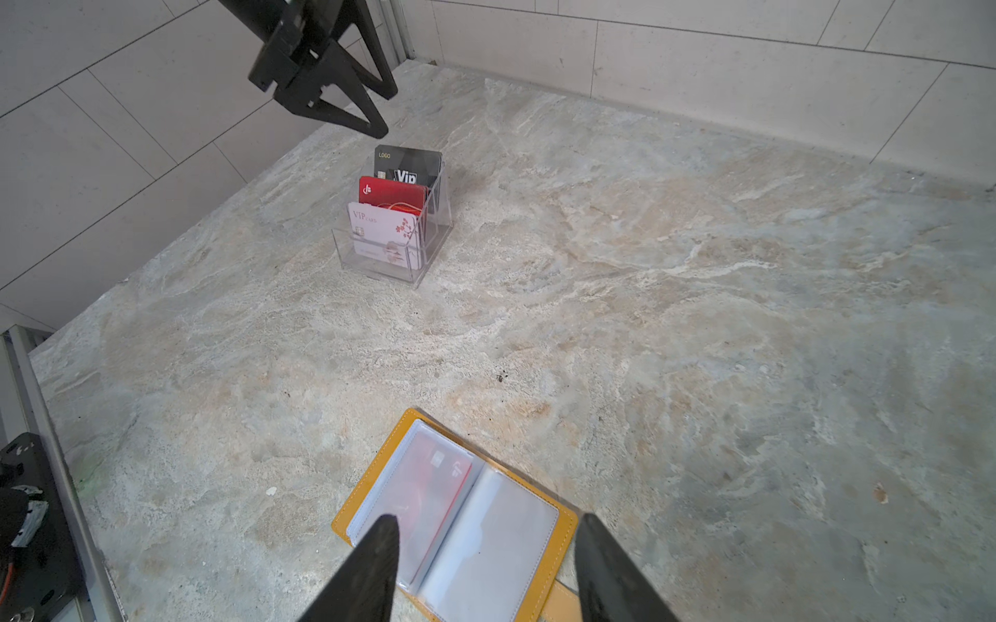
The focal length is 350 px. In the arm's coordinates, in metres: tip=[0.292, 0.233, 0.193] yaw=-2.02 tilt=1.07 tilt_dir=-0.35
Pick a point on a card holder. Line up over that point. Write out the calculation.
Card holder: pixel (501, 538)
Where the gripper would land: (523, 566)
Offset right in the image ≈ -0.015 m
Offset up in the image ≈ 0.016 m
Image right, in the arm's axes = (cos(yaw), sin(yaw)) = (cos(-2.02), sin(-2.02)) = (-0.434, -0.901)
Image up, in the arm's axes = (-sin(yaw), cos(yaw)) = (0.901, -0.434)
Move = offset right × image right + offset up × image up = -0.015 × (-0.434, -0.901) + 0.016 × (0.901, -0.434) = (0.021, 0.007) m
Goal = tip + move = (0.292, 0.233) + (0.021, 0.007) = (0.313, 0.240) m
Distance to move = √(0.021² + 0.007²) = 0.022 m
Lined up before the move (within 0.02 m)? 0.022 ≥ 0.02, so no
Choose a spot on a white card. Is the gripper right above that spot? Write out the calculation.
White card: pixel (383, 231)
Where the gripper would land: (523, 566)
Offset right in the image ≈ -0.128 m
Offset up in the image ≈ 0.289 m
Image right, in the arm's axes = (cos(yaw), sin(yaw)) = (cos(-2.02), sin(-2.02)) = (-0.434, -0.901)
Image up, in the arm's axes = (-sin(yaw), cos(yaw)) = (0.901, -0.434)
Move = offset right × image right + offset up × image up = -0.128 × (-0.434, -0.901) + 0.289 × (0.901, -0.434) = (0.316, -0.010) m
Goal = tip + move = (0.292, 0.233) + (0.316, -0.010) = (0.608, 0.223) m
Distance to move = √(0.316² + (-0.010)²) = 0.316 m
Lined up (within 0.02 m)? 0.316 ≥ 0.02, so no
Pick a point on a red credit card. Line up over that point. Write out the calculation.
Red credit card: pixel (431, 485)
Where the gripper would land: (523, 566)
Offset right in the image ≈ -0.066 m
Offset up in the image ≈ 0.050 m
Image right, in the arm's axes = (cos(yaw), sin(yaw)) = (cos(-2.02), sin(-2.02)) = (-0.434, -0.901)
Image up, in the arm's axes = (-sin(yaw), cos(yaw)) = (0.901, -0.434)
Move = offset right × image right + offset up × image up = -0.066 × (-0.434, -0.901) + 0.050 × (0.901, -0.434) = (0.074, 0.038) m
Goal = tip + move = (0.292, 0.233) + (0.074, 0.038) = (0.366, 0.271) m
Distance to move = √(0.074² + 0.038²) = 0.083 m
Lined up before the move (within 0.02 m)? 0.083 ≥ 0.02, so no
